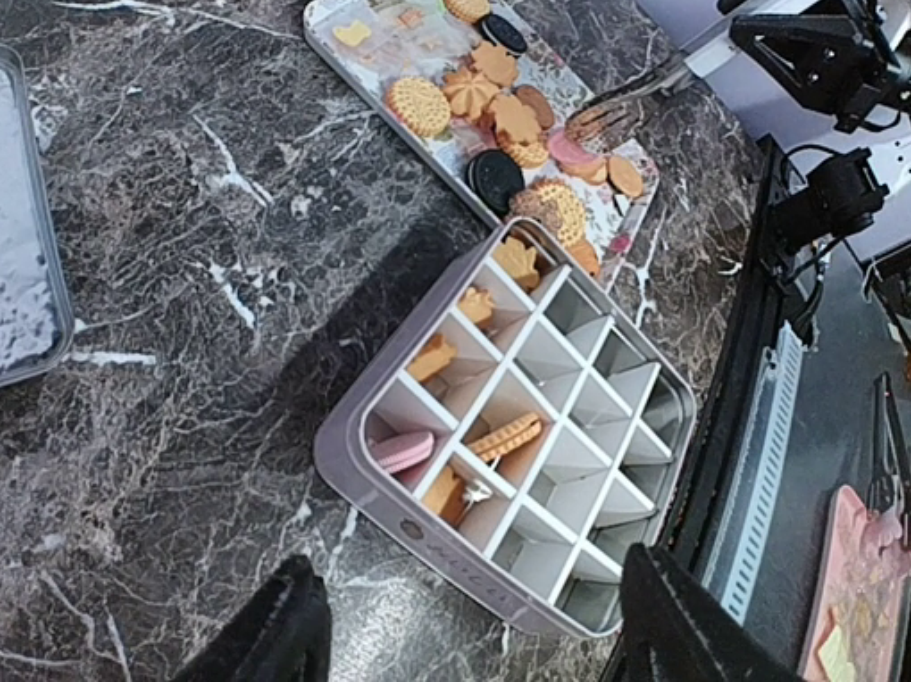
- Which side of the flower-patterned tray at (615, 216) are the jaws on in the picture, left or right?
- left
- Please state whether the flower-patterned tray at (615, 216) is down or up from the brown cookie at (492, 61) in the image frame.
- down
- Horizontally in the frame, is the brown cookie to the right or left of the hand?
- right
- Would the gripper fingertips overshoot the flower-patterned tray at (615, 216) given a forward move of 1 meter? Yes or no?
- yes
